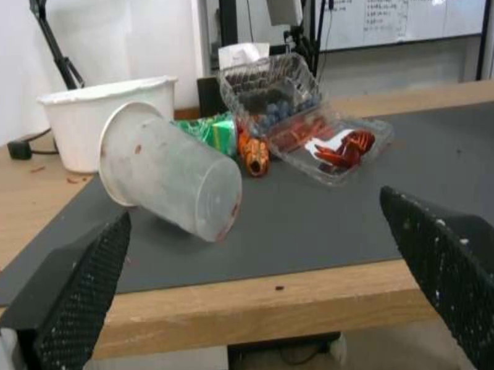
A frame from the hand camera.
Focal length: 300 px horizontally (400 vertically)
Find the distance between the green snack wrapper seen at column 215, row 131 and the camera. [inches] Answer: Around 16.3 in.
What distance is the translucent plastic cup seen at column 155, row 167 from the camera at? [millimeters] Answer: It's roughly 266 mm from the lens.
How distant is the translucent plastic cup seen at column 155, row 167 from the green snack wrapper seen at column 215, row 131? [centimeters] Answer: 16.0 cm
